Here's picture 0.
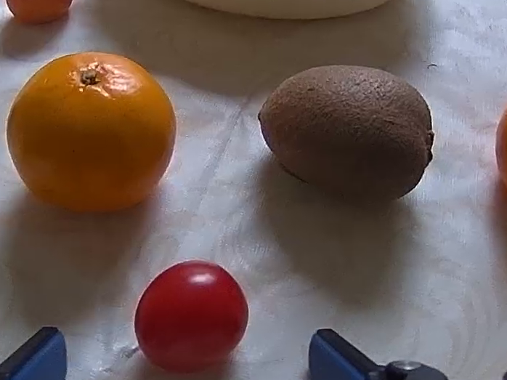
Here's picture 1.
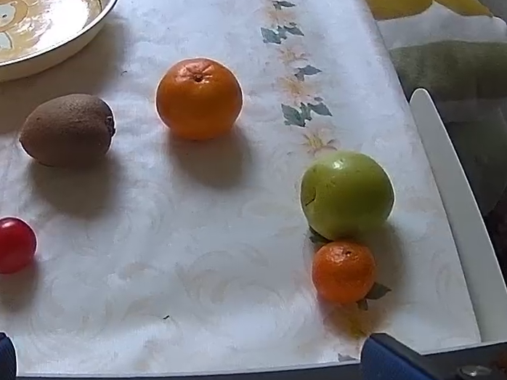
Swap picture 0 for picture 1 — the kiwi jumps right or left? Left.
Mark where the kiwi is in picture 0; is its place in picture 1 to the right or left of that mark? Left.
